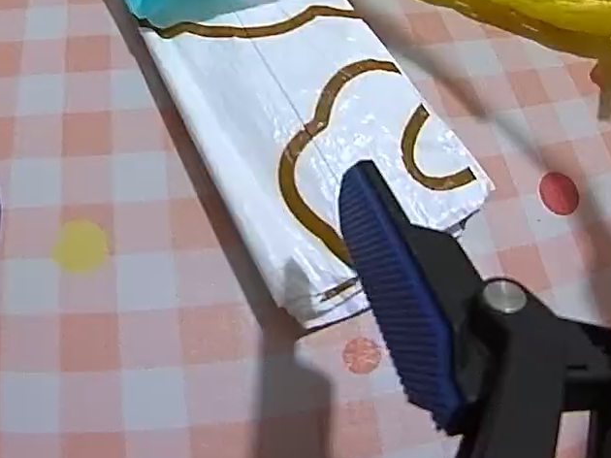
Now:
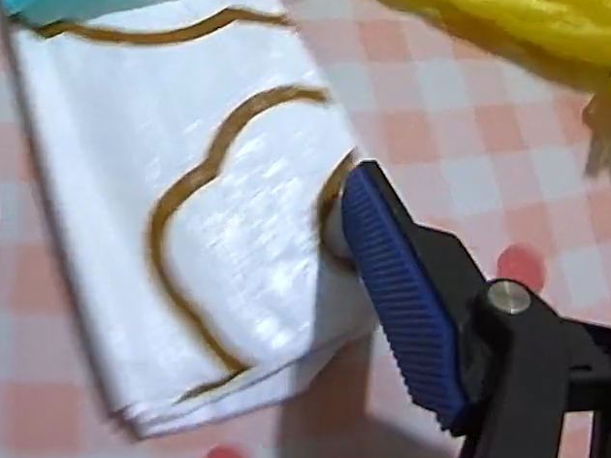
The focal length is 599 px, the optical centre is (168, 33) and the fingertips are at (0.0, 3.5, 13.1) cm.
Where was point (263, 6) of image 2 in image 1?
[337, 3]
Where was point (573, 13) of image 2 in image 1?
out of view
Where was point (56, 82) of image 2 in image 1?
[187, 70]
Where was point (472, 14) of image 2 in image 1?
[495, 1]
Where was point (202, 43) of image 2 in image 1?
[296, 33]
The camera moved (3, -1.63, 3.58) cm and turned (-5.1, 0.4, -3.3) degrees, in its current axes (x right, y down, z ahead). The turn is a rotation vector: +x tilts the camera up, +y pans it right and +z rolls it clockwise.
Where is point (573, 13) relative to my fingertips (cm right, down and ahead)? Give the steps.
Match in image 1: out of view, so can't triangulate
Depth by eye ~ 14.3 cm
Right of the camera ~ 11.6 cm
Down from the camera ~ -0.6 cm
From the fingertips = (right, down, depth) - fingertips = (11.6, -0.6, 14.3) - (0.0, 3.5, 13.1) = (11.6, -4.1, 1.2) cm
Between the fingers? no
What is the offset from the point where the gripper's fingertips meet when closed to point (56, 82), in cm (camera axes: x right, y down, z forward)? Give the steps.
Match in image 1: (187, 70)
Lens distortion: small
Corrected for the turn = (187, 70) rotated by (5.1, -0.4, 3.3) degrees = (182, 18)
Shift in x = 182 - 56 = 126 px
Pixels from centre = 182 - 168 = 14 px
Depth = (focal length * move right - pixels from centre * move ahead) / shift = (599 * 3 - 14 * 3.58) / 126 = (1797 - 50.12) / 126 = 1746.88 / 126 = 13.9 cm
Right of the camera = (x - centre x) * depth / focal length = (56 - 168) * 13.9 / 599 = -2.6 cm
Down from the camera = (y - centre y) * depth / focal length = (82 - 33) * 13.9 / 599 = 1.1 cm
From the fingertips = (right, down, depth) - fingertips = (-2.6, 1.1, 13.9) - (0.0, 3.5, 13.1) = (-2.6, -2.4, 0.8) cm
Between the fingers? no
